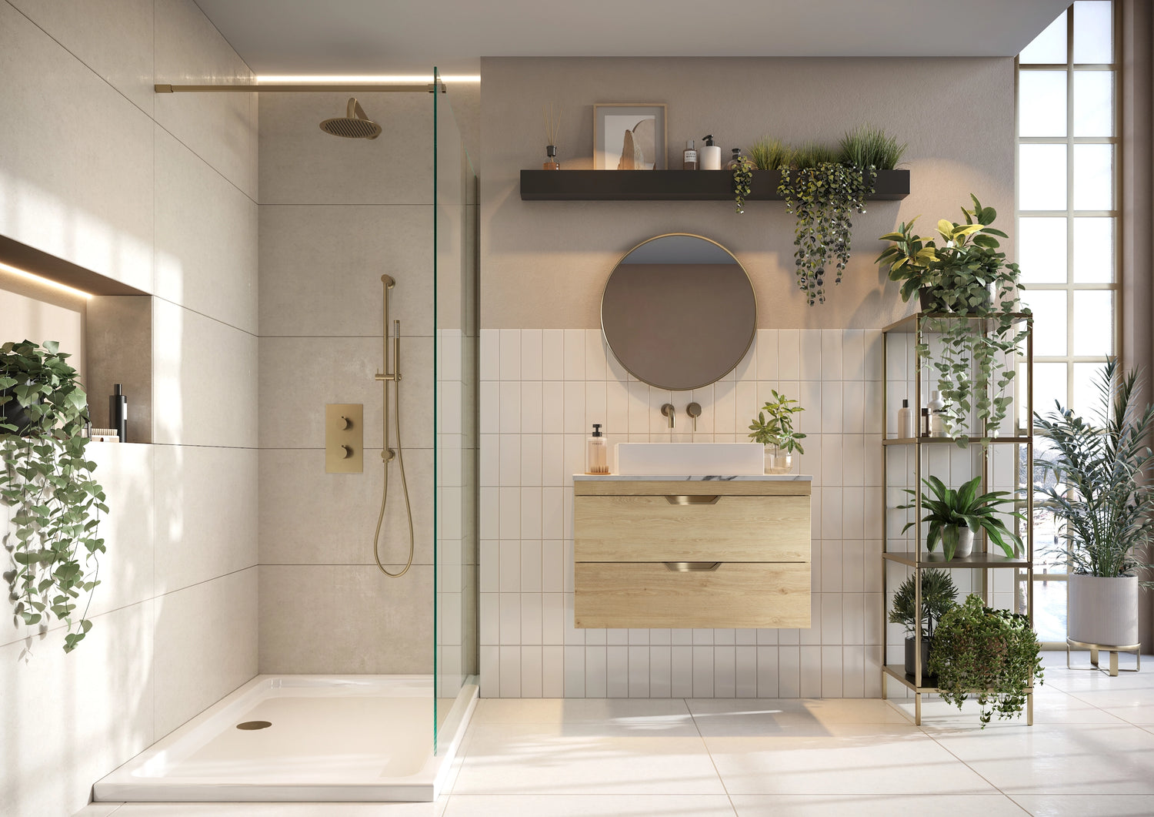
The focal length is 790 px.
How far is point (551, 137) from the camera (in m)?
3.39
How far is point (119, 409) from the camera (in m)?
2.51
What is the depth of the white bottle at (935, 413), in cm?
308.4
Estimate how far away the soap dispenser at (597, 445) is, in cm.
318.4
